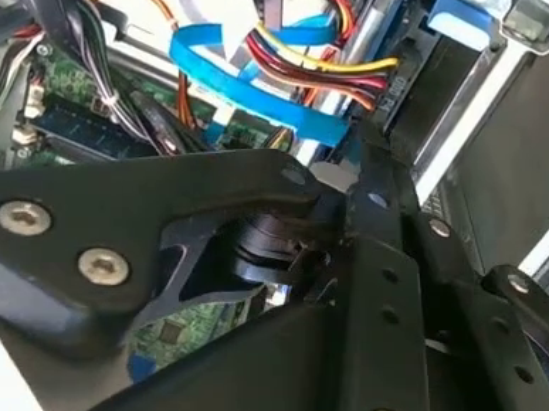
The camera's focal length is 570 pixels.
Prompt: Identify whichever of the spot at pixel [190, 167] and the spot at pixel [192, 142] lies farther from the camera.
Options: the spot at pixel [192, 142] | the spot at pixel [190, 167]
Response: the spot at pixel [192, 142]

Prompt: Check which of the spot at pixel [104, 108] and the spot at pixel [344, 289] is farther from the camera.
Options: the spot at pixel [344, 289] | the spot at pixel [104, 108]
Response: the spot at pixel [104, 108]

Prompt: How far is the spot at pixel [280, 370] from me, looking through this camera?
Options: 7.6 in | 12.3 in | 4.7 in | 2.9 in
Response: 2.9 in

Prompt: distance camera the spot at pixel [26, 281]
Options: 2.6 in | 1.5 in
Response: 2.6 in

Prompt: What is the depth value of the spot at pixel [345, 288]?
Options: 7.0 in | 3.3 in | 2.3 in | 4.8 in
Response: 3.3 in

